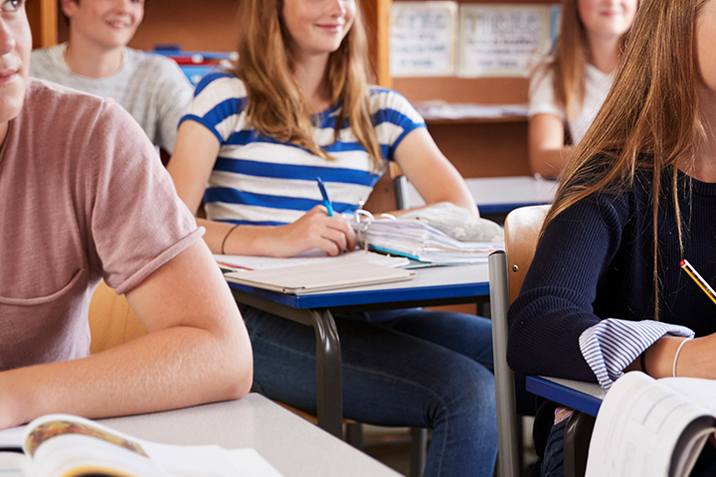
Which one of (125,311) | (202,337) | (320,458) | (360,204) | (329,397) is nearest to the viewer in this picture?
(320,458)

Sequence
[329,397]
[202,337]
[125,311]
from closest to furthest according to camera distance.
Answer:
[202,337], [125,311], [329,397]

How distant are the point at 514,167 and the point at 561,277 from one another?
11.6 feet

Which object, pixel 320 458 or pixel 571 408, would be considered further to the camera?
pixel 571 408

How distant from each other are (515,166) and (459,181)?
2.30 metres

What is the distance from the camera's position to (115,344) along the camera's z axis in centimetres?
159

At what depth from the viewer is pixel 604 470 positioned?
1.22m

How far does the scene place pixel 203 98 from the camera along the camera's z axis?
8.84 ft

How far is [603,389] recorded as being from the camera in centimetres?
134

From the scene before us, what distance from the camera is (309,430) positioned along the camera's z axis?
1134mm

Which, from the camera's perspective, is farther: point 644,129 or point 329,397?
point 329,397

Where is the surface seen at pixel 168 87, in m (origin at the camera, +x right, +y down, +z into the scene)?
(-0.60, -0.48, 3.77)

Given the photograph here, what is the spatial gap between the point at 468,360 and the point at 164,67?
1981 millimetres

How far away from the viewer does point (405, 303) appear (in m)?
2.04

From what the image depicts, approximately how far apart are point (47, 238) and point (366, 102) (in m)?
1.46

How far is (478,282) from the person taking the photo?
207cm

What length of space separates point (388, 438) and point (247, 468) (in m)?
2.65

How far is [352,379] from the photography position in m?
2.23

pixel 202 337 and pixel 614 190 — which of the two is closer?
pixel 202 337

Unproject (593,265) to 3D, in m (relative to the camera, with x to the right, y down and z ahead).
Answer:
(0.31, 0.04, 1.56)

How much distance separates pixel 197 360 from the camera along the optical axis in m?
1.25

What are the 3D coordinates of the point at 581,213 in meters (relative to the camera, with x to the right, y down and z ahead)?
(0.30, -0.03, 1.59)

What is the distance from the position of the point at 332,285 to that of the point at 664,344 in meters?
0.75
